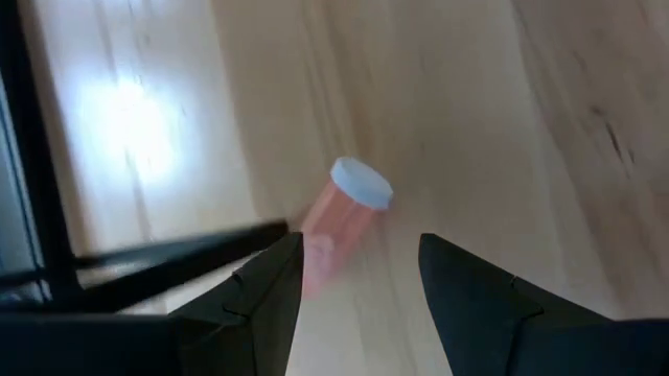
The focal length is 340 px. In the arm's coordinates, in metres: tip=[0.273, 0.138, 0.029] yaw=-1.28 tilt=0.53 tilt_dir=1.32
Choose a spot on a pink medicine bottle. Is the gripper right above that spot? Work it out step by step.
Pink medicine bottle: pixel (340, 218)
Going straight down, the gripper lands at: (402, 228)
Gap right in the picture ≈ -0.027 m
Gap up in the picture ≈ 0.003 m
Picture right, in the arm's axes = (cos(yaw), sin(yaw)) = (cos(-1.28), sin(-1.28)) = (0.287, -0.958)
Picture up, in the arm's axes = (-sin(yaw), cos(yaw)) = (0.958, 0.287)
Move = gap right × picture right + gap up × picture up = -0.027 × (0.287, -0.958) + 0.003 × (0.958, 0.287) = (-0.005, 0.027) m
Target = tip + move = (0.273, 0.138) + (-0.005, 0.027) = (0.268, 0.165) m
Length of the move = √((-0.005)² + 0.027²) = 0.027 m
Lined up (within 0.02 m)? 0.027 ≥ 0.02, so no
